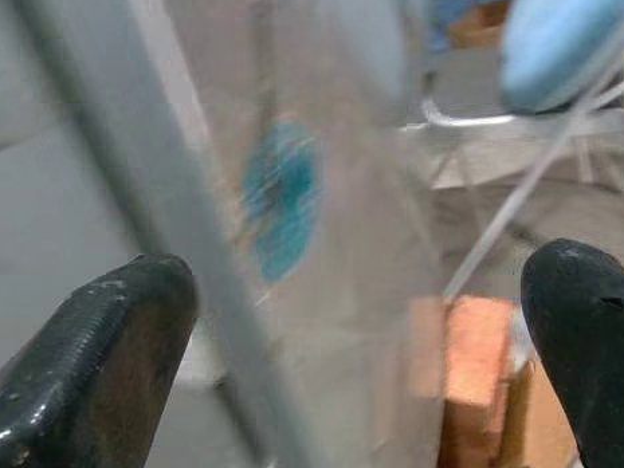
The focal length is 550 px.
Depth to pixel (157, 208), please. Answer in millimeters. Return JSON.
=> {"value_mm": 228}
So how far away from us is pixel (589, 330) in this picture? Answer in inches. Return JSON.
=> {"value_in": 3.0}
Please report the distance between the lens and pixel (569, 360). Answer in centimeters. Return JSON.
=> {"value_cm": 8.3}
